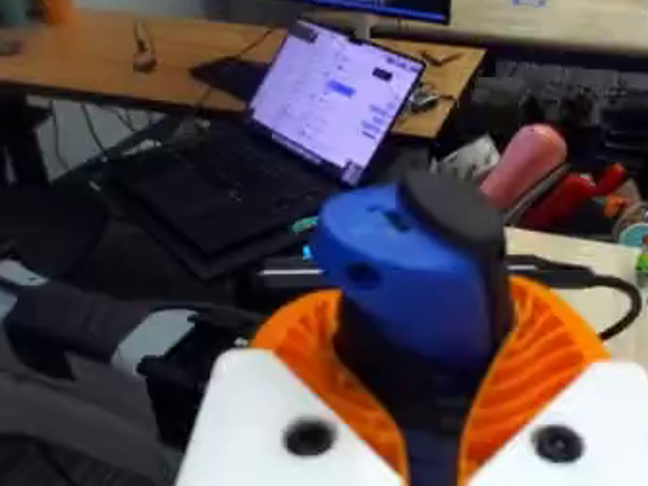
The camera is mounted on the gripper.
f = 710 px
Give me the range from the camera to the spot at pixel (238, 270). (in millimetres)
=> 900 mm
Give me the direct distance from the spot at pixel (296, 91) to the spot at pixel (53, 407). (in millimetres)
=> 789 mm
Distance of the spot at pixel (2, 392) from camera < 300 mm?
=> Nope
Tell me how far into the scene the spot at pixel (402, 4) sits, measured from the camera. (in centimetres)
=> 153.8 cm
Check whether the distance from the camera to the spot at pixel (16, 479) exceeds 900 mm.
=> Yep
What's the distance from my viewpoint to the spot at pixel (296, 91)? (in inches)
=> 46.5 in
